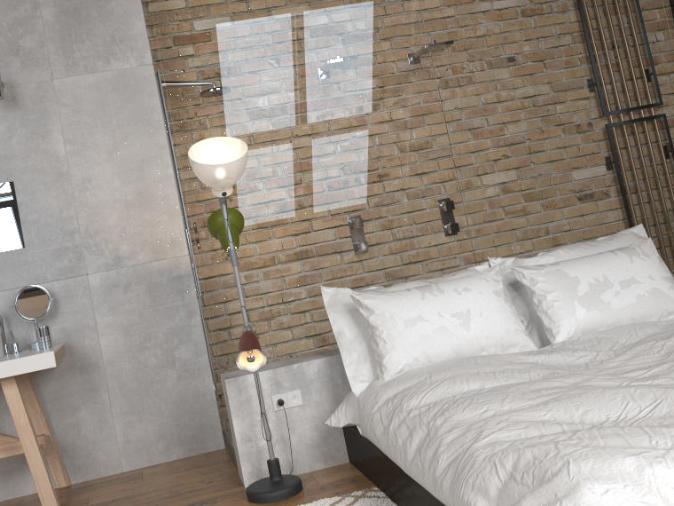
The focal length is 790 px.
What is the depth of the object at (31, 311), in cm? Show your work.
Edges: (40, 285), (38, 350)
Actual span ≈ 34.9 cm
Apparent span = sqrt((40 - 38)^2 + (350 - 285)^2) = 65 px
Distance from the camera = focal length * actual span / apparent span = 790 * 34.9 / 65 = 424.2 cm
